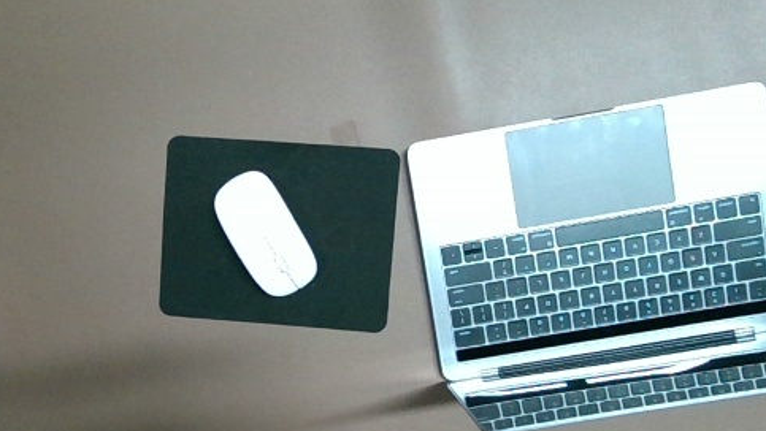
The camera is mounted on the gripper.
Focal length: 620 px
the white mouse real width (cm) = 5.7
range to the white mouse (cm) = 52.6
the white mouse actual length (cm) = 11.0
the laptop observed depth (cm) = 52.7
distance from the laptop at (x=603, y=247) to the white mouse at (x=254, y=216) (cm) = 30.1
